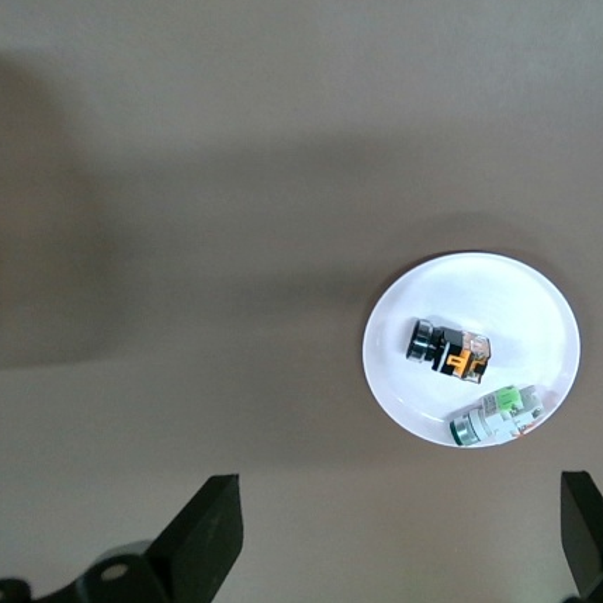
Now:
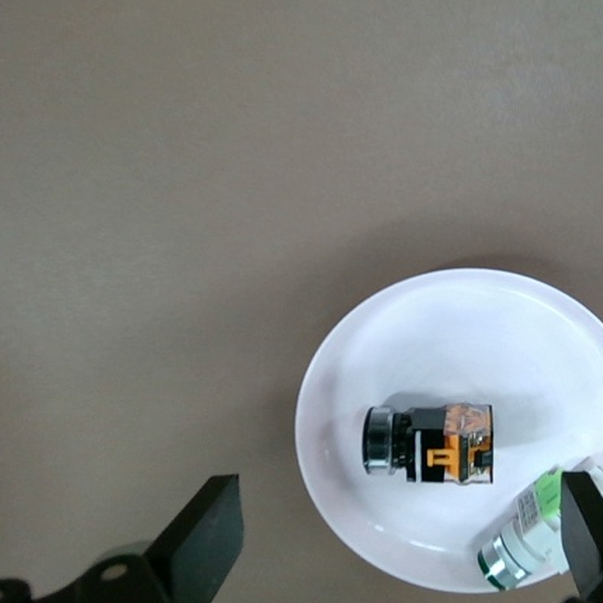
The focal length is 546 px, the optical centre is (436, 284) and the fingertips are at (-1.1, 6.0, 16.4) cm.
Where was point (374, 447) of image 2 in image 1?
[418, 344]
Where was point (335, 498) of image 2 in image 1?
[374, 368]
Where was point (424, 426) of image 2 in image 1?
[451, 341]
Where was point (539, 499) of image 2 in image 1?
[498, 401]
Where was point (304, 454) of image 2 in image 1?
[367, 336]
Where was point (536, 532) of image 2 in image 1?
[493, 417]
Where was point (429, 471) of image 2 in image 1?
[445, 367]
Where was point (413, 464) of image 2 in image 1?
[439, 360]
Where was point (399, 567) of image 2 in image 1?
[400, 418]
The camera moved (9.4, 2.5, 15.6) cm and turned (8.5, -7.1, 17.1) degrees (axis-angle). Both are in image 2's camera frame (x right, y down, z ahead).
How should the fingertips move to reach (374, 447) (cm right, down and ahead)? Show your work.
Same point in image 1: (418, 344)
Lens distortion: small
Without the rotation = (418, 344) rotated by (-8.5, 7.1, -17.1) degrees = (517, 420)
Shift in x = 517 − 374 = 143 px
Pixels from centre = 517 − 436 = 81 px
Depth = (focal length × move right − pixels from centre × move ahead) / shift = (546 × 9.4 − 81 × 15.6) / 143 = (5132.4 − 1263.6) / 143 = 3868.8 / 143 = 27.1 cm
Right of the camera = (x − centre x) × depth / focal length = (374 − 436) × 27.1 / 546 = -3.1 cm
Down from the camera = (y − centre y) × depth / focal length = (447 − 284) × 27.1 / 546 = 8.1 cm
From the fingertips = (right, down, depth) − fingertips = (-3.1, 8.1, 27.1) − (-1.1, 6.0, 16.4) = (-2.0, 2.1, 10.7) cm
Would closing now pinch that exact spot? no
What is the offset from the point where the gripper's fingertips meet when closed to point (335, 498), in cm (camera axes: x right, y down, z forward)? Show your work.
Same point in image 1: (374, 368)
Lens distortion: small
Without the rotation = (374, 368) rotated by (-8.5, 7.1, -17.1) degrees = (481, 457)
Shift in x = 481 − 335 = 146 px
Pixels from centre = 481 − 436 = 45 px
Depth = (focal length × move right − pixels from centre × move ahead) / shift = (546 × 9.4 − 45 × 15.6) / 146 = (5132.4 − 702) / 146 = 4430.4 / 146 = 30.3 cm
Right of the camera = (x − centre x) × depth / focal length = (335 − 436) × 30.3 / 546 = -5.6 cm
Down from the camera = (y − centre y) × depth / focal length = (498 − 284) × 30.3 / 546 = 11.9 cm
From the fingertips = (right, down, depth) − fingertips = (-5.6, 11.9, 30.3) − (-1.1, 6.0, 16.4) = (-4.5, 5.9, 13.9) cm
Would closing now pinch that exact spot? no
